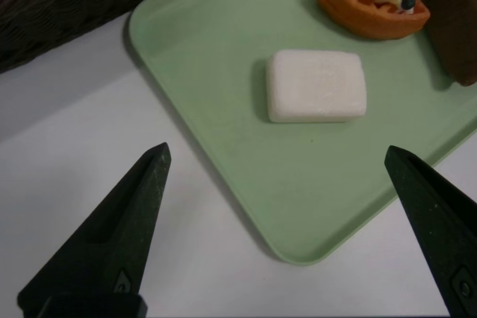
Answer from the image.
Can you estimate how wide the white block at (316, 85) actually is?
Approximately 63 mm
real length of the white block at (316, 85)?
Approximately 89 mm
